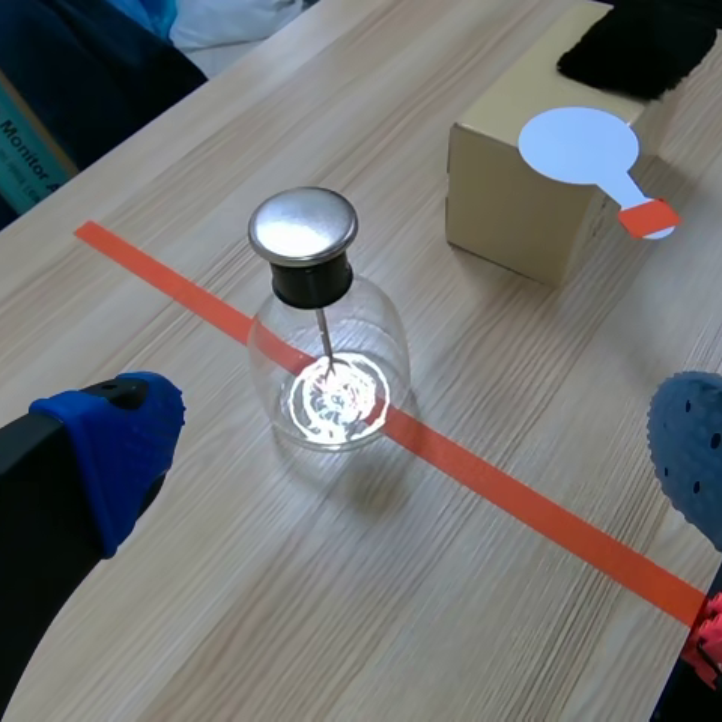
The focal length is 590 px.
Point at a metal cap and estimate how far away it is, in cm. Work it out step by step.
Pixel: (303, 226)
Endpoints: (250, 227), (357, 227)
Size in pixels = 357 - 250 = 107 px
Physical size ≈ 4.8 cm
Depth = focal length * physical size / size in pixels = 590 * 4.8 / 107 = 26.5 cm
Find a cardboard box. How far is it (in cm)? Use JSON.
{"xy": [527, 221], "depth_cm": 39.1}
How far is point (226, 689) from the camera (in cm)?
30.5
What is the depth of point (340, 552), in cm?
33.8
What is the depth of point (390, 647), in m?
0.308
